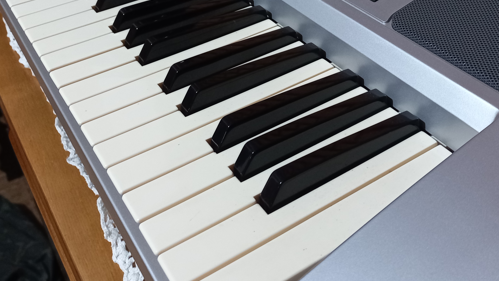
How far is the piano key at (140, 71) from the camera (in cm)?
42.6
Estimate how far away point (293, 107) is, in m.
0.35
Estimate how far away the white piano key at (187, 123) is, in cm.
37.7
